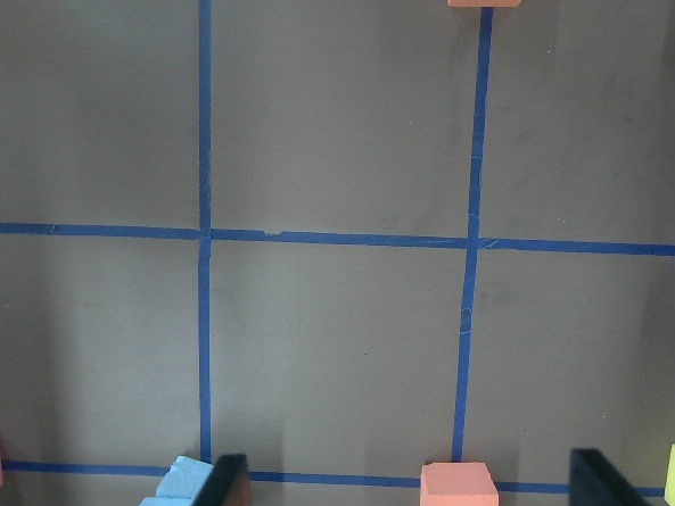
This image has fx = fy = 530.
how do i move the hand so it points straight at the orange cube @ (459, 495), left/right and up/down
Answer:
right: 6.9cm and down: 17.2cm
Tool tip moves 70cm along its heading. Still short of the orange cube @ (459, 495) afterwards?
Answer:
no
